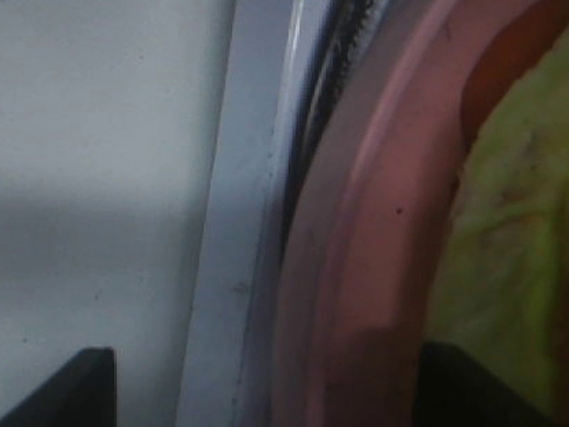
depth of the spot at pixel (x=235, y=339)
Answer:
14.8cm.
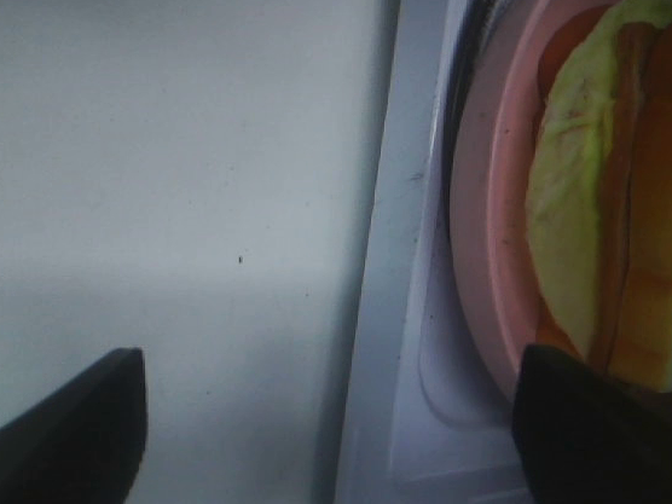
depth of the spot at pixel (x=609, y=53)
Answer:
22.2cm.
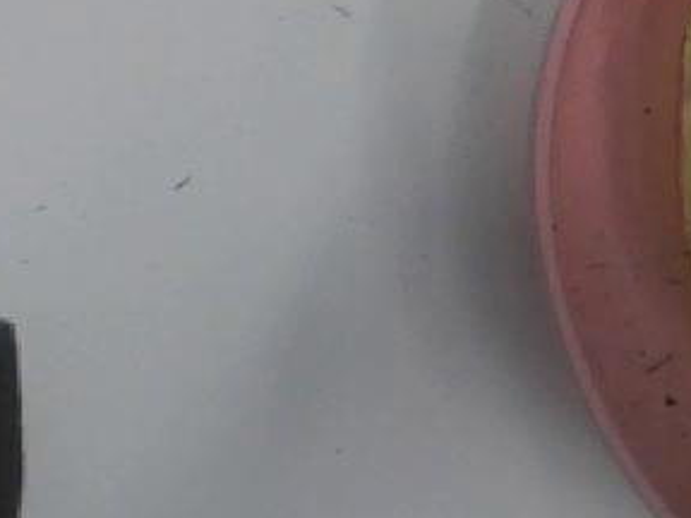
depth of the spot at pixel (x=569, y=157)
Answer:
27.4cm.
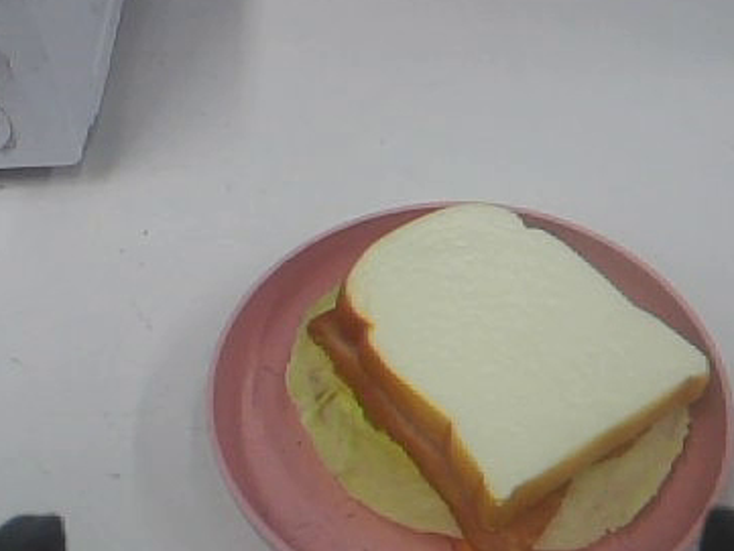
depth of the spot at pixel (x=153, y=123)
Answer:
57.7cm.
